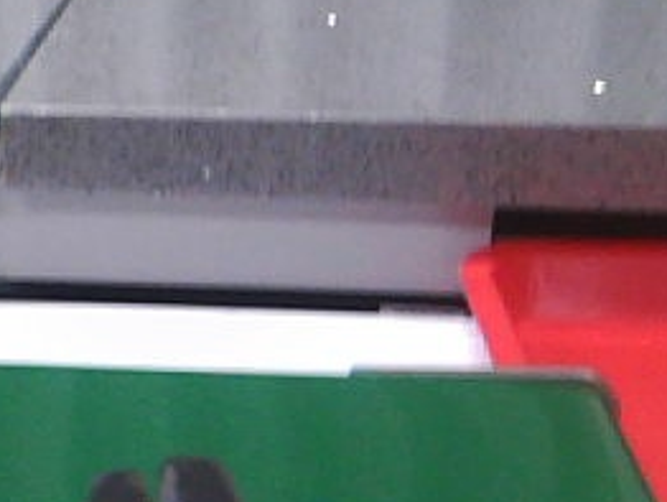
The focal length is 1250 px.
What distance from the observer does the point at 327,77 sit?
0.57 meters

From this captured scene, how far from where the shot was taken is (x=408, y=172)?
53.5cm

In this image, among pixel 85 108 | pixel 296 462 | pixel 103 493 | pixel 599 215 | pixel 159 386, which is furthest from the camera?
pixel 599 215

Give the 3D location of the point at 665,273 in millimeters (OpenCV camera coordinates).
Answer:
(139, 9, 565)

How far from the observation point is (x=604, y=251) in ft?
1.85

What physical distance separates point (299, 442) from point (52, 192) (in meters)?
0.23

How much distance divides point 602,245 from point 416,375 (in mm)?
201

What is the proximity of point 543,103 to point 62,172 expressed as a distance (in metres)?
0.21

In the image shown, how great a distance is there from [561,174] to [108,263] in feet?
0.66

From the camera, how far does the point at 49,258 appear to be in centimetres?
56.5

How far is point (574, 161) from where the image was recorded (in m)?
0.54

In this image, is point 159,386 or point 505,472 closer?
point 505,472

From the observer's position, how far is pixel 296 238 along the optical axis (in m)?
0.56

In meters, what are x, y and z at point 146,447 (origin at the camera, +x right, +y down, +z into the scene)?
(-0.052, 0.055, 0.346)

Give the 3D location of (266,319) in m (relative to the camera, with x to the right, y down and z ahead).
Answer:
(-0.030, 0.031, 0.563)

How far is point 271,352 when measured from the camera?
21.14 inches

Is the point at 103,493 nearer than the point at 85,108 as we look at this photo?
Yes

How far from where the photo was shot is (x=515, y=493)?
341 mm

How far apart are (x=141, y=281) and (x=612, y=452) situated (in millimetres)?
270

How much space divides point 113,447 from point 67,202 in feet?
0.74

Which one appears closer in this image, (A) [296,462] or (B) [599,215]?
(A) [296,462]

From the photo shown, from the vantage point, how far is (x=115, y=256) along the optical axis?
0.57m

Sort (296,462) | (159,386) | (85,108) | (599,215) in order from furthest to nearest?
(599,215), (85,108), (159,386), (296,462)
